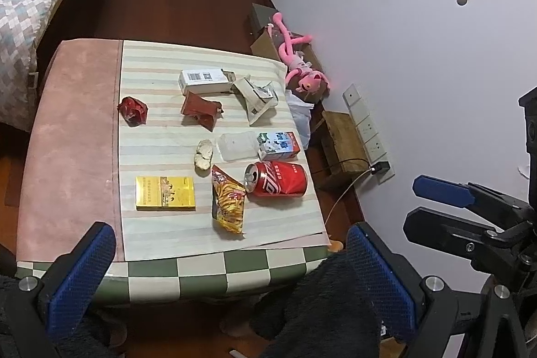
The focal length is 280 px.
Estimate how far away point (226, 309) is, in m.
0.783
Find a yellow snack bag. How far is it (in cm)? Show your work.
Pixel: (227, 205)
Edge pixels: (228, 175), (229, 233)
Size in the image = √((229 − 228)² + (233 − 175)²) = 58 px
Physical size ≈ 10.3 cm
Distance = focal length × physical size ÷ size in the image = 280 × 10.3 ÷ 58 = 49.7 cm
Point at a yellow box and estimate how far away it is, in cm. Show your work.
Pixel: (165, 192)
Edge pixels: (136, 193), (194, 193)
Size in the image = 194 − 136 = 58 px
Physical size ≈ 10.1 cm
Distance = focal length × physical size ÷ size in the image = 280 × 10.1 ÷ 58 = 48.8 cm
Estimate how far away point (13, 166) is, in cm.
75.7
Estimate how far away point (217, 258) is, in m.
0.445
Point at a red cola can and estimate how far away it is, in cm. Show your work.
Pixel: (277, 179)
Edge pixels: (244, 179), (306, 178)
Size in the image = √((306 − 244)² + (179 − 178)²) = 62 px
Physical size ≈ 12.0 cm
Distance = focal length × physical size ÷ size in the image = 280 × 12.0 ÷ 62 = 54.2 cm
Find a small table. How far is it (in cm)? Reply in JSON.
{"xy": [67, 152], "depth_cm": 44.4}
